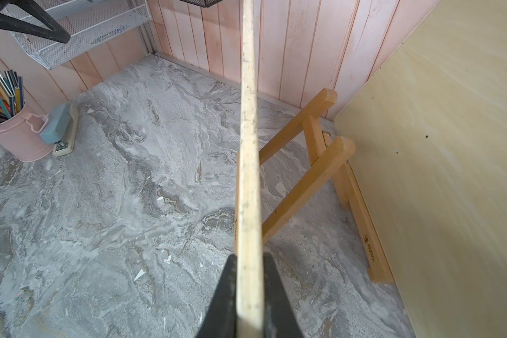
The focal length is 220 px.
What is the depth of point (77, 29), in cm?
64.9
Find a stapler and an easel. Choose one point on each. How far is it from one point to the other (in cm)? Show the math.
Stapler: pixel (60, 131), depth ~ 54.5 cm
Easel: pixel (329, 155), depth ~ 23.7 cm
Offset in the image plane ~ 54.7 cm
Depth offset = 54.5 - 23.7 = 30.8 cm
Straight-line distance = sqrt(offset in the image plane**2 + depth offset**2) = sqrt(54.7**2 + 30.8**2) = 62.8 cm
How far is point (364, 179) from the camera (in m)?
0.409
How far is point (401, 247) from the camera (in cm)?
32.1
